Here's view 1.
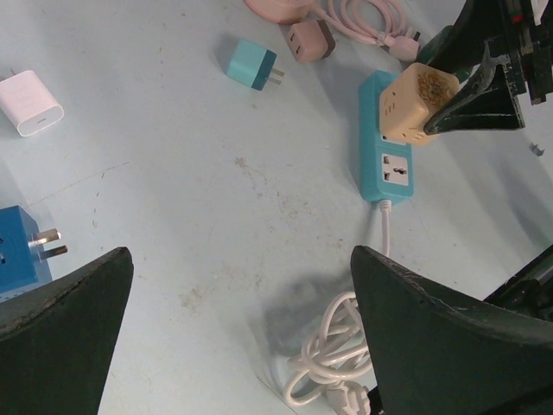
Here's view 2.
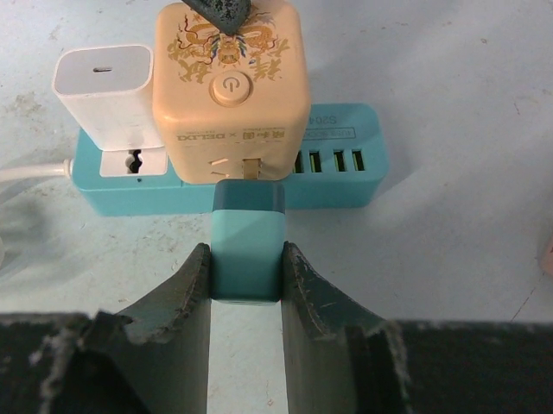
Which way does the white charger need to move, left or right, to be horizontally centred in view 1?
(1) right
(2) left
1

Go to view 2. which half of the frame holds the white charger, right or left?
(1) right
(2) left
2

